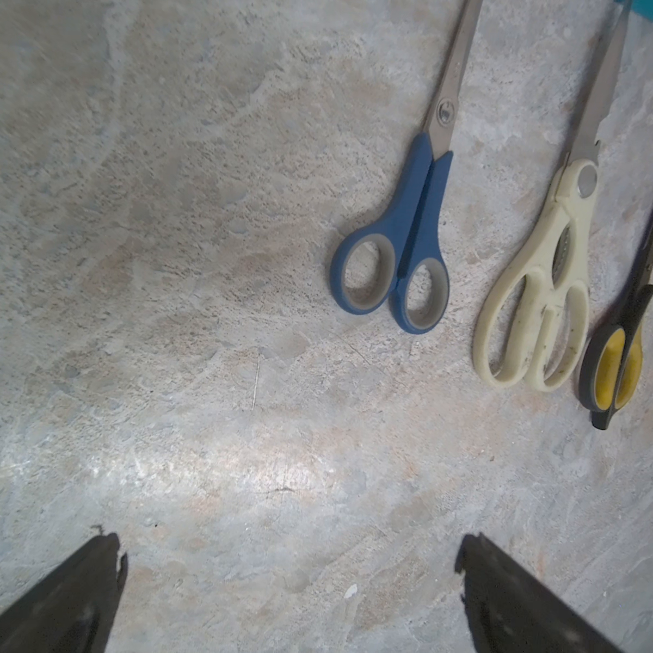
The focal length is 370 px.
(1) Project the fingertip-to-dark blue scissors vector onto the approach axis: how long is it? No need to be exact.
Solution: Something like 10 cm.
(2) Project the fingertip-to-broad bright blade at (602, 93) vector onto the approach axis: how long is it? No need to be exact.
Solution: Something like 16 cm.
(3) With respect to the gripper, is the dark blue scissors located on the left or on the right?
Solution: Looks like right.
